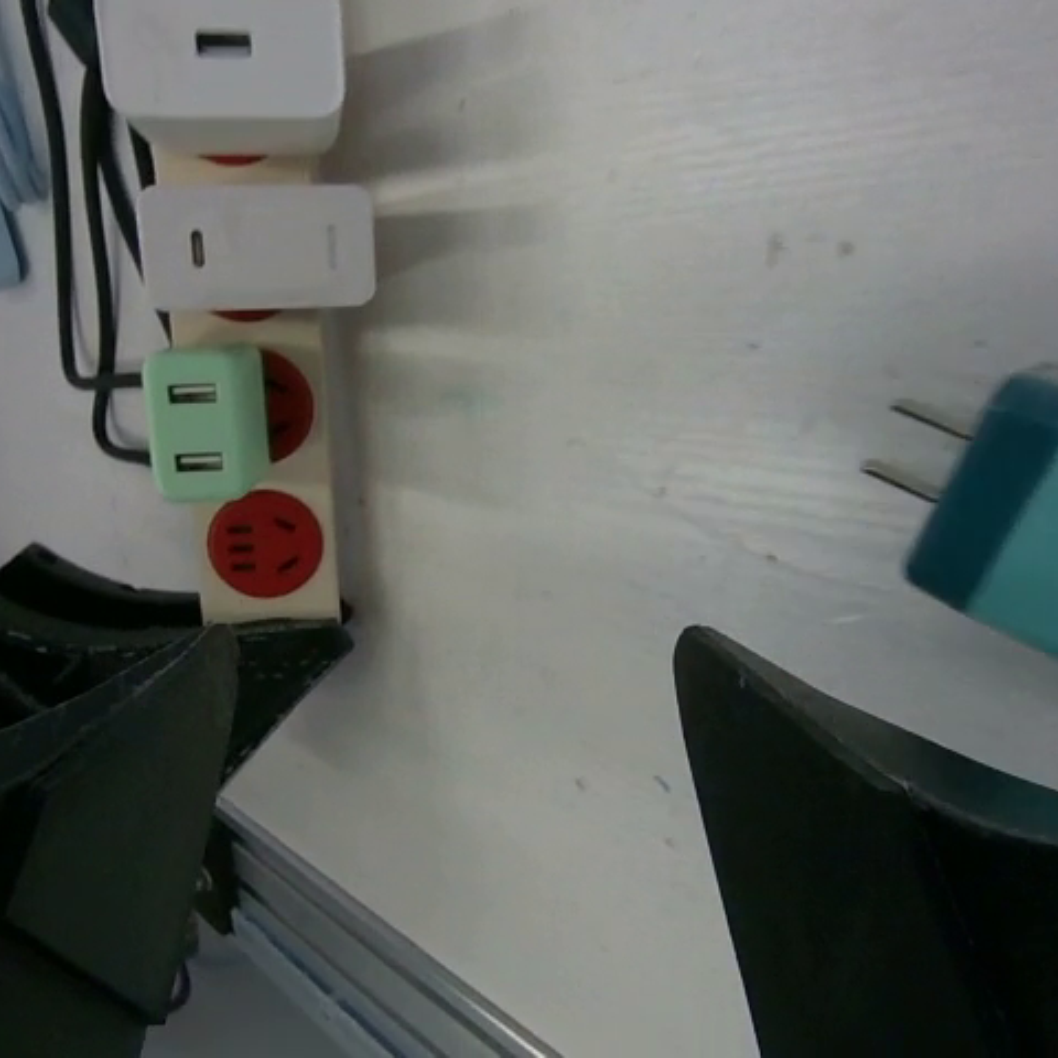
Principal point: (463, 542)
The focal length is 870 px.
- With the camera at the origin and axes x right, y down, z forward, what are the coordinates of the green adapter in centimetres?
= (-6.5, -3.1, 22.0)
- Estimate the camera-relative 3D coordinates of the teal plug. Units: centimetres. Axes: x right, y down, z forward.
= (8.7, 0.0, 12.9)
